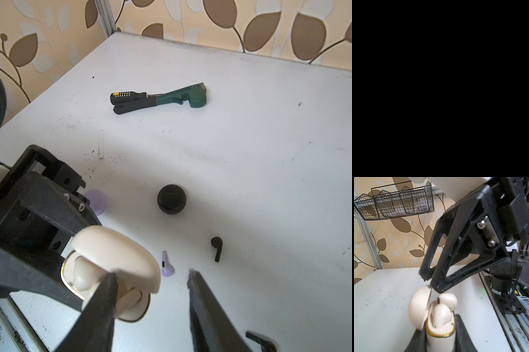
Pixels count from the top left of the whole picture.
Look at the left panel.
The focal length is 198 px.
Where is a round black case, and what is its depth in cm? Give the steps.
Pixel: (172, 198)
Edge pixels: (172, 184), (172, 214)
Span in pixels = 214 - 184 = 30 px
True span ≈ 4.8 cm
Distance = focal length × true span / span in pixels = 198 × 4.8 / 30 = 31.7 cm
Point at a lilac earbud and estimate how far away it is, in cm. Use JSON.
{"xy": [167, 265], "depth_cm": 28.4}
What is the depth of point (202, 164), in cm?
37.4
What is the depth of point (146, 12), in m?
0.650
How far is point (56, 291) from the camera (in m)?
0.111
